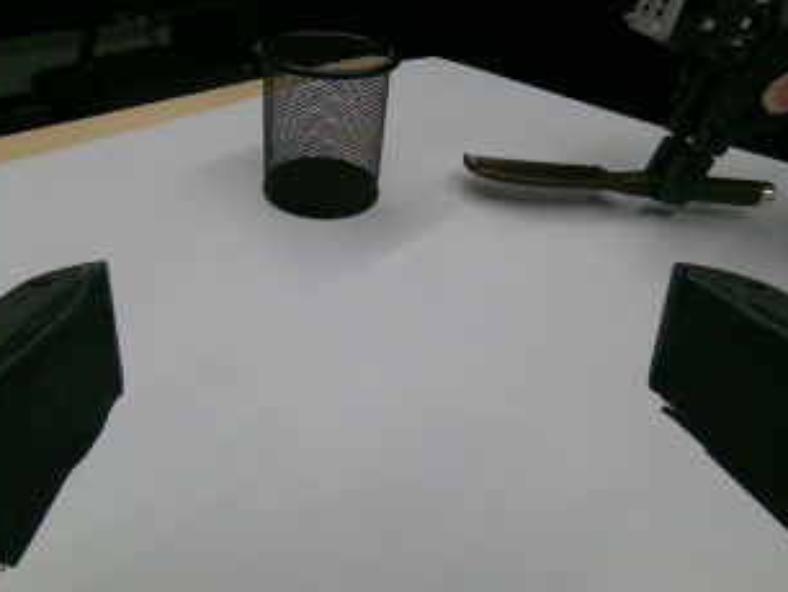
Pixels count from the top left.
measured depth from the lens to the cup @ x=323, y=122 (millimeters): 334
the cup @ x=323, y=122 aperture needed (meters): 0.076
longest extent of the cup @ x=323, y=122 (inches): 5.0
